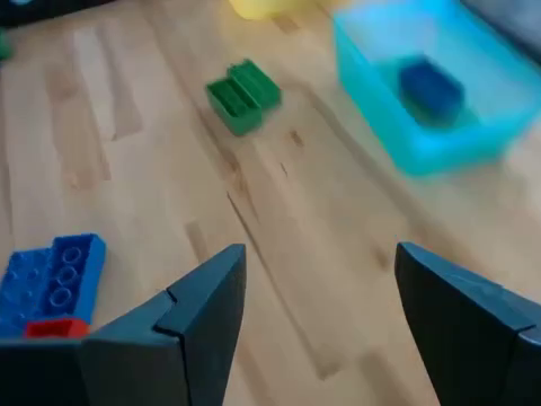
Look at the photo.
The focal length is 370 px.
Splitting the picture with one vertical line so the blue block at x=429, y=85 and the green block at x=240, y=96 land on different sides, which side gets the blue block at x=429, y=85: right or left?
right
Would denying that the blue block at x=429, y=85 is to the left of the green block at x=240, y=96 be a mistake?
no
